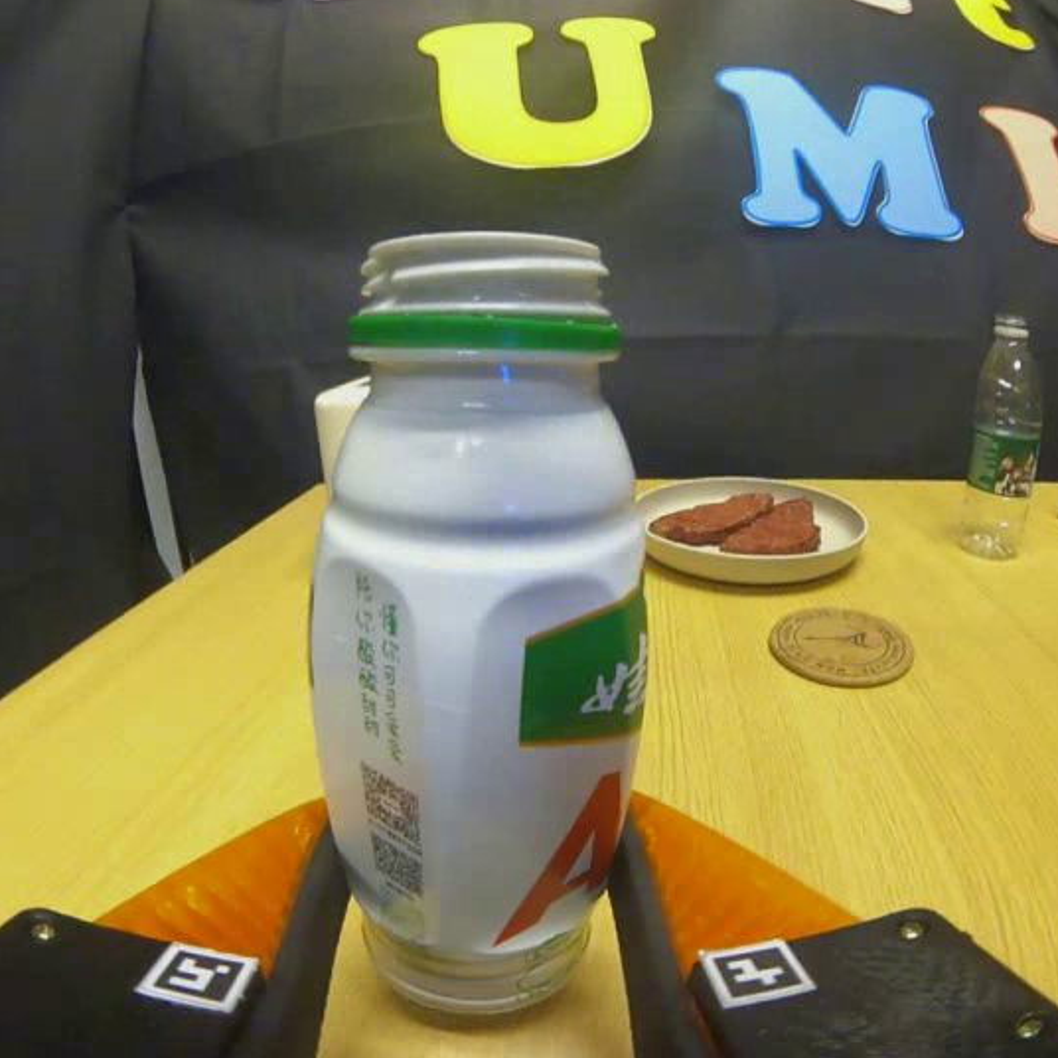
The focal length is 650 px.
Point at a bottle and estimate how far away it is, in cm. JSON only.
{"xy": [476, 632], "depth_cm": 8.3}
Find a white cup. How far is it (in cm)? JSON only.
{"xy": [336, 405], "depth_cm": 41.9}
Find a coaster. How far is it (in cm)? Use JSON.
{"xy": [843, 646], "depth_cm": 33.4}
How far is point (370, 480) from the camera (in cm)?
8.6
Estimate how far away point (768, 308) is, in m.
0.681
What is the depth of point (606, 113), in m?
0.604
